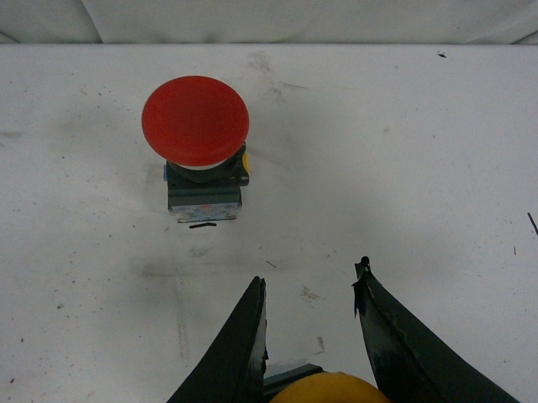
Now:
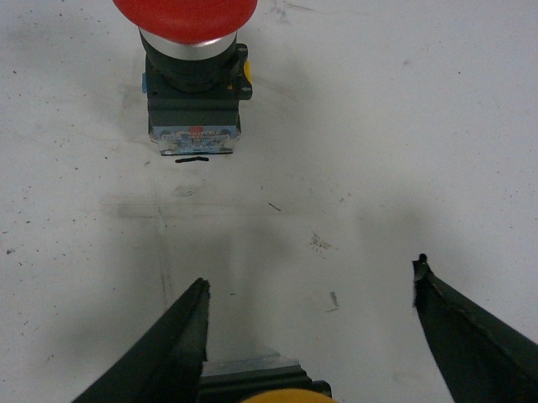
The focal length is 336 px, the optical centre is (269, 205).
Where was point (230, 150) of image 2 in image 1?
[234, 216]
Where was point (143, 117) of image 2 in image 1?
[163, 191]
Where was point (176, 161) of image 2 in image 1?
[189, 227]
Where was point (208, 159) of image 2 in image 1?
[215, 225]
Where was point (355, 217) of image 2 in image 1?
[339, 270]
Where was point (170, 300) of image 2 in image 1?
[185, 346]
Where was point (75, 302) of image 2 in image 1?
[110, 348]
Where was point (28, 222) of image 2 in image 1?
[73, 281]
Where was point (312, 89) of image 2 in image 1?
[303, 159]
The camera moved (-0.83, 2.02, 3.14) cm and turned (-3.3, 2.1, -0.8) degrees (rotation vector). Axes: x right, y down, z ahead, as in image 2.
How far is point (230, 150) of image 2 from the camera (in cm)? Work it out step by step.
In image 1: (234, 216)
Lens distortion: small
Without the rotation = (234, 216) rotated by (3.3, -2.1, 0.8) degrees = (221, 196)
Parallax in y = 196 - 150 = 46 px
Pixels from centre = 196 - 205 = -9 px
Depth = (focal length * move down - pixels from centre * move ahead) / parallax = (336 * 2.02 - (-9) * 3.14) / 46 = (678.72 - (-28.26)) / 46 = 706.98 / 46 = 15.4 cm
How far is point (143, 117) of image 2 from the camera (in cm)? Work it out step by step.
In image 1: (163, 191)
Lens distortion: small
Without the rotation = (163, 191) rotated by (3.3, -2.1, 0.8) degrees = (149, 170)
Parallax in y = 170 - 117 = 53 px
Pixels from centre = 170 - 205 = -35 px
Depth = (focal length * move down - pixels from centre * move ahead) / parallax = (336 * 2.02 - (-35) * 3.14) / 53 = (678.72 - (-109.9)) / 53 = 788.62 / 53 = 14.9 cm
